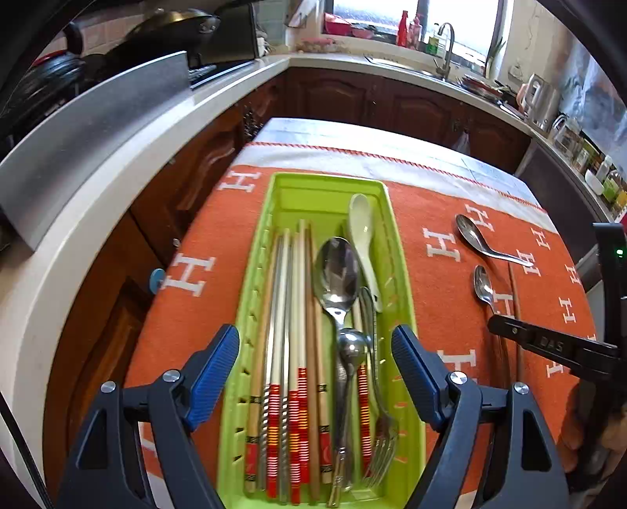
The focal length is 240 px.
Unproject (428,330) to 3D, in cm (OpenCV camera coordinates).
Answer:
(10.5, 5.8, 19.3)

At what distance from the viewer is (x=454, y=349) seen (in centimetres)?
18.2

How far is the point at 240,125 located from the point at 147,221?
1.092 ft

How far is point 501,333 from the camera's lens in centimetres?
16.8

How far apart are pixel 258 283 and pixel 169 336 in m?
0.09

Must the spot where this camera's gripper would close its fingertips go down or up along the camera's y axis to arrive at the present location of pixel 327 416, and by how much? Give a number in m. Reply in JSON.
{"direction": "down", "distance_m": 0.070}

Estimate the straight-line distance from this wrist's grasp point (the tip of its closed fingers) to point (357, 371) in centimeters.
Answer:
6.5

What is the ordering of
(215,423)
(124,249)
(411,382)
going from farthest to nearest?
(124,249), (215,423), (411,382)

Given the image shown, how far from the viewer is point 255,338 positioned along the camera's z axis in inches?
6.61

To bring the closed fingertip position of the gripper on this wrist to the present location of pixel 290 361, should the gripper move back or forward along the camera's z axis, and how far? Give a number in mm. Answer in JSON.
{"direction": "forward", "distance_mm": 37}

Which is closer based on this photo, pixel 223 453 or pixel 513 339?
pixel 223 453

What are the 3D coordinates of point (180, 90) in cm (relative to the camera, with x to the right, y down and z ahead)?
(-20.8, -27.7, 26.2)

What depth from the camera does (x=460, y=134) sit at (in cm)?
75.7

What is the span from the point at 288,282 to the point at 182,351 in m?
0.11

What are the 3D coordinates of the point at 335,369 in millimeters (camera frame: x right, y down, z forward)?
(17, 76, 165)

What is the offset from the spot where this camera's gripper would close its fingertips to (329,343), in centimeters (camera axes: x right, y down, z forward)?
(1.4, 2.5, 4.9)

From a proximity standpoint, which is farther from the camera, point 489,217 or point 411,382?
point 489,217

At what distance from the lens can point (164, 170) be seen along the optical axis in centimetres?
24.8

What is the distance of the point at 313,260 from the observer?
22.0 centimetres

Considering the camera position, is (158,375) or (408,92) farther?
(408,92)

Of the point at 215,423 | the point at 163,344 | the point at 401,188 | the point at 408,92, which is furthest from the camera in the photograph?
the point at 408,92

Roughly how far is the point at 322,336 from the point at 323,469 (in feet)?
0.34

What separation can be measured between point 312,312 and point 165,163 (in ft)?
0.84

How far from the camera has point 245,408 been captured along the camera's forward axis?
137 millimetres

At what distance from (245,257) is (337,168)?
191 mm

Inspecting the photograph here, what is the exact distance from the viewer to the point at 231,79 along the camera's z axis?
0.36 m

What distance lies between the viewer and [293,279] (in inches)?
8.16
